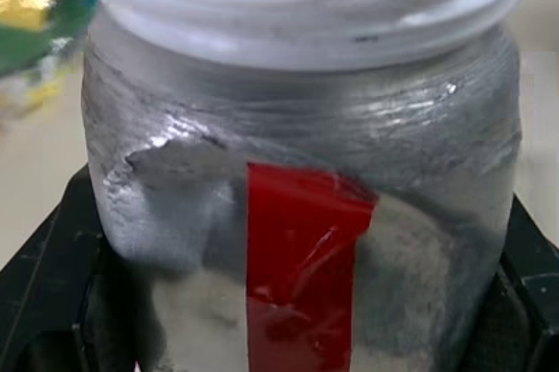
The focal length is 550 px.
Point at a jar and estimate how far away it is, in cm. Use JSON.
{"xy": [303, 124], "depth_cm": 5.2}
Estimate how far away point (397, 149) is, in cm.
5.3
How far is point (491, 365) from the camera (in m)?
0.064
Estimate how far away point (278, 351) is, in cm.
6.1
